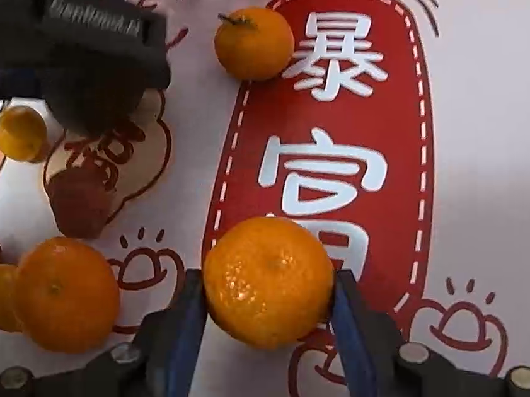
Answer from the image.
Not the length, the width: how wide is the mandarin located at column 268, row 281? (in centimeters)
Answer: about 4.1 centimeters
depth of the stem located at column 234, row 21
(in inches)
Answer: about 6.6 inches
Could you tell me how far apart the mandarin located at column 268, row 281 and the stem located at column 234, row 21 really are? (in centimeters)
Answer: about 12.0 centimeters
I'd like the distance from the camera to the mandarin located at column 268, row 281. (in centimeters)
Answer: about 10.7 centimeters
